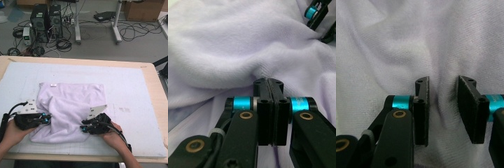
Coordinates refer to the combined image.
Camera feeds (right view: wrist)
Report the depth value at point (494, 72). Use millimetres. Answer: 94 millimetres.
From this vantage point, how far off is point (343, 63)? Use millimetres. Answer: 103 millimetres.
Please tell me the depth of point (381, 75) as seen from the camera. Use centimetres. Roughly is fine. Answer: 10 centimetres.
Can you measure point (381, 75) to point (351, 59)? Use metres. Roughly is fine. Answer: 0.02 metres.
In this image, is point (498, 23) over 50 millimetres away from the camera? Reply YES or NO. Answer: YES.
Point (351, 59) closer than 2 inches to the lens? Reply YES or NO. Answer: NO.
